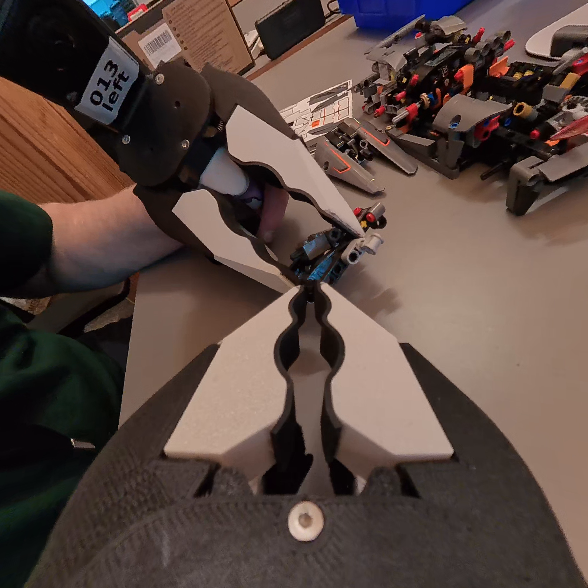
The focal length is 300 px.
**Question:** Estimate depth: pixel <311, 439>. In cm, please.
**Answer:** 16.3 centimetres.

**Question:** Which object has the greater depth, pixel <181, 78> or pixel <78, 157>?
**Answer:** Pixel <78, 157>.

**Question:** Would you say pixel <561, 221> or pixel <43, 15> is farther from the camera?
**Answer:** Pixel <561, 221>.

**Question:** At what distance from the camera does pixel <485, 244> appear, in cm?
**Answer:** 19.0 centimetres.

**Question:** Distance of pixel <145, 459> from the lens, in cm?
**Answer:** 6.1 centimetres.

